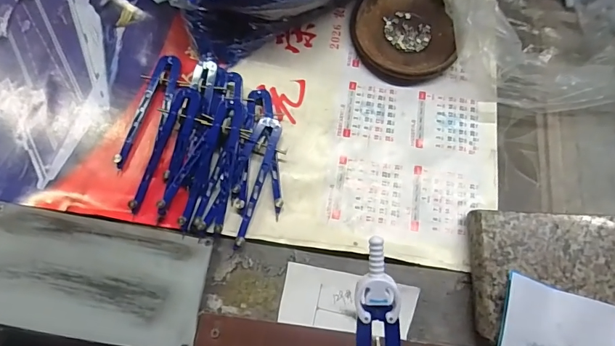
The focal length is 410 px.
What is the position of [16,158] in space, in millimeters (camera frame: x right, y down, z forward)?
(-269, -13, 388)

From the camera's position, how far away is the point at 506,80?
0.393 meters

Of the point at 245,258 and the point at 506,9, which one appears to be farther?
the point at 506,9

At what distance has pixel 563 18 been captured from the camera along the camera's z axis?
1.446ft

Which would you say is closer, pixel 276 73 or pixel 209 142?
pixel 209 142

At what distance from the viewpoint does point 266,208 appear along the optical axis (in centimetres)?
37.3

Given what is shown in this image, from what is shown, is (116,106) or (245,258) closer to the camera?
(245,258)

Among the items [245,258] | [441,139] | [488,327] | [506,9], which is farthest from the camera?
[506,9]

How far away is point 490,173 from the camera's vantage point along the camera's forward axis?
1.265 ft

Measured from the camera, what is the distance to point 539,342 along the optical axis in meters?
0.312

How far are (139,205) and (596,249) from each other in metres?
0.393

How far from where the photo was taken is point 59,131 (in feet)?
1.312

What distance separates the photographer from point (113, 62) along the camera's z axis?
42.6 centimetres

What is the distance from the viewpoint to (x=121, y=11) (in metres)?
0.446

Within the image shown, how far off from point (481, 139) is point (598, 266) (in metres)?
0.143

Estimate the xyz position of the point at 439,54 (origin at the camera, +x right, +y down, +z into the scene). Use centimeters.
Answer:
(13.7, -12.4, 42.1)

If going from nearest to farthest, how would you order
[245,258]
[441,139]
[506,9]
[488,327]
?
1. [488,327]
2. [245,258]
3. [441,139]
4. [506,9]

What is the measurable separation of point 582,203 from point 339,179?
0.746ft

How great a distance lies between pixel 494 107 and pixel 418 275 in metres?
0.186

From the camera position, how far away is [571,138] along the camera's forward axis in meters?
0.401

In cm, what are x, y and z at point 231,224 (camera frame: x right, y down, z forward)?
(-6.7, 4.5, 36.7)

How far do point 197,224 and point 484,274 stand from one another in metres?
0.242

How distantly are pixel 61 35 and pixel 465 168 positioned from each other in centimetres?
43.7
